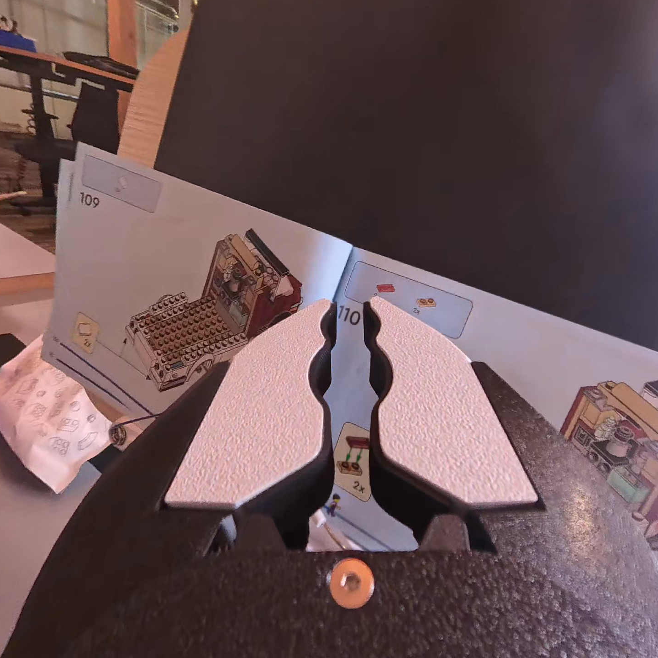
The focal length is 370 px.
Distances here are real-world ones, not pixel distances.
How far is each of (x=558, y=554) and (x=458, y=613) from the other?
0.068ft

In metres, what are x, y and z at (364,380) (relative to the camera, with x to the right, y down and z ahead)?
(0.017, 0.022, 0.162)

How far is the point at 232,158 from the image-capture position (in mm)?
190

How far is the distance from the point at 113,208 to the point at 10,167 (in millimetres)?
5197

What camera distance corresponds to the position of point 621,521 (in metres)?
0.058

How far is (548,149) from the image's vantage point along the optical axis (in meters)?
0.136

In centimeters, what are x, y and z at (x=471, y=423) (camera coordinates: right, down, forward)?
(3.1, 2.0, 7.7)

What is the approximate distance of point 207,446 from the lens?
7.5 centimetres

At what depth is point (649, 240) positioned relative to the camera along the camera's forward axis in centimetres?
12.5

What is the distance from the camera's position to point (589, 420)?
0.428 feet

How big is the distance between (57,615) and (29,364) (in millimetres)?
453

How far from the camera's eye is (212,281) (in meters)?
0.184

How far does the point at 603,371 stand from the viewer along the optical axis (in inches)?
5.06

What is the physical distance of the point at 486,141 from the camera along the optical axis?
144 mm

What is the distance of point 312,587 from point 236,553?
1.2 centimetres

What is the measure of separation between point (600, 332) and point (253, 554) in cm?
13.8

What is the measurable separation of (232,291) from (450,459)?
5.35 inches

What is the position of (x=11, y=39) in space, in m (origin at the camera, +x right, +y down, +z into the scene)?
(-2.303, -2.122, 2.826)
